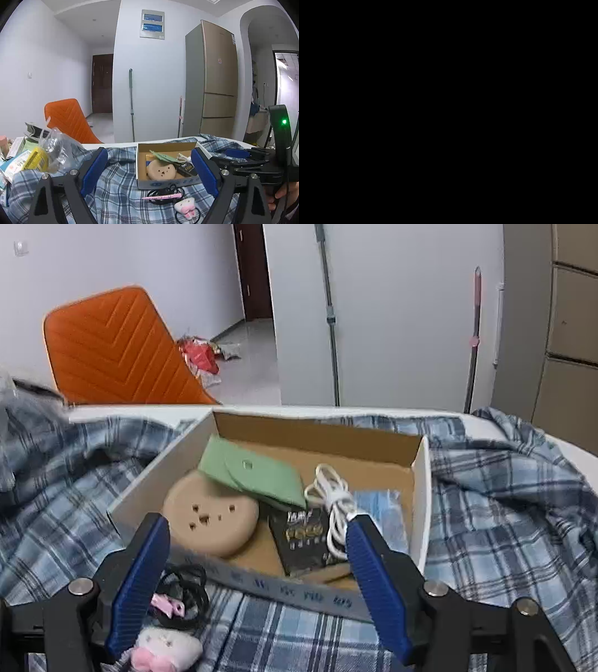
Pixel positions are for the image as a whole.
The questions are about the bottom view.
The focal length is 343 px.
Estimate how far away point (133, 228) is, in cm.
215.5
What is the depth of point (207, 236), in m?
3.159
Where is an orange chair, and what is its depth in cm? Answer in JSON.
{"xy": [116, 355], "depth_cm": 89.7}
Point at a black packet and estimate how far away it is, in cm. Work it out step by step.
Position in the image: (303, 535)
Opposite edges: (274, 546), (326, 535)
Apparent span = sqrt((326 - 274)^2 + (546 - 535)^2) = 53 px
True span: about 3.9 cm
Depth = focal length * true span / apparent span = 343 * 3.9 / 53 = 25.2 cm
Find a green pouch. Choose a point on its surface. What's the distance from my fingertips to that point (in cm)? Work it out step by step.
Where the fingertips would meet: pixel (256, 525), depth: about 12.9 cm
Green pouch: pixel (253, 473), depth: about 29.2 cm
Ahead = object depth - fingertip depth = 29.2 - 12.9 = 16.3 cm
Right of the fingertips: about -0.2 cm
Down from the fingertips: about 0.0 cm
Straight-line distance = sqrt(ahead^2 + right^2 + down^2) = sqrt(16.3^2 + (-0.2)^2 + 0.0^2) = 16.3 cm
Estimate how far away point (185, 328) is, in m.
3.030
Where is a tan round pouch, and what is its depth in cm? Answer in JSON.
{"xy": [209, 512], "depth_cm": 27.3}
